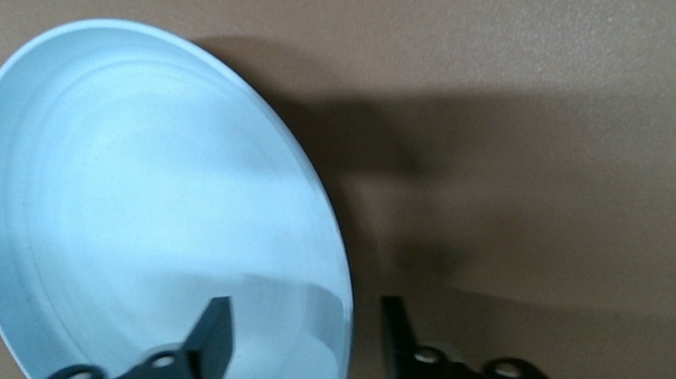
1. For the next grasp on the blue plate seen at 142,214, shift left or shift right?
Left.
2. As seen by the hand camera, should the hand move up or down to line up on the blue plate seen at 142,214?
Up.
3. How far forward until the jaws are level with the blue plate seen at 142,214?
Around 1.5 in.
